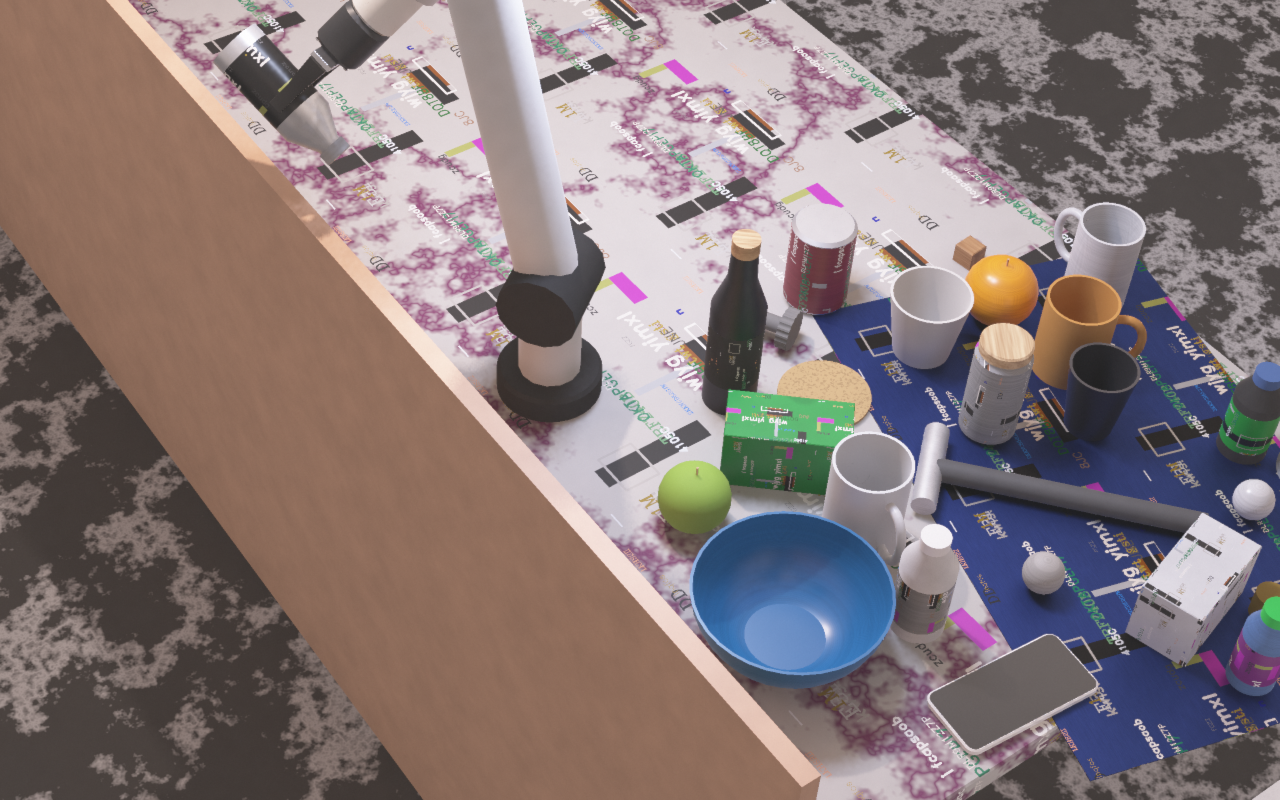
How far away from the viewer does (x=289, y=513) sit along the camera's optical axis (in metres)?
2.512

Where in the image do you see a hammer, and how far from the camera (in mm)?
[1031, 489], 2089 mm

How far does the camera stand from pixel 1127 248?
2231mm

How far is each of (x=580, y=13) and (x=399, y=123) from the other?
0.330 metres

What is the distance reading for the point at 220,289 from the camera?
2365 millimetres

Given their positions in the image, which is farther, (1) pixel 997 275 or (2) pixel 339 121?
(2) pixel 339 121

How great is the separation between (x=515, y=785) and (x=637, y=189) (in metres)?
0.727

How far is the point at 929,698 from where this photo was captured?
75.45 inches

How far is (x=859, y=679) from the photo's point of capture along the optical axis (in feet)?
6.364

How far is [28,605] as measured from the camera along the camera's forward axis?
271.9cm

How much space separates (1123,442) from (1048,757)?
62.2cm

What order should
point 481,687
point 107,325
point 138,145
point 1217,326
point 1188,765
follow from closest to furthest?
point 481,687, point 138,145, point 1188,765, point 107,325, point 1217,326

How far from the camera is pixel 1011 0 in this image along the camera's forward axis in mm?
3805

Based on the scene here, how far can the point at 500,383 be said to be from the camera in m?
2.153

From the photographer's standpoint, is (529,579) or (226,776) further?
(226,776)

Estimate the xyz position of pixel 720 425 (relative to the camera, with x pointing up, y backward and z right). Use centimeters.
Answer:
(-2.8, -216.3, 8.7)

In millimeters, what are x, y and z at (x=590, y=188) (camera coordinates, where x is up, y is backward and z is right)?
(256, -2422, -60)

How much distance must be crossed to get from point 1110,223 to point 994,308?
183 mm
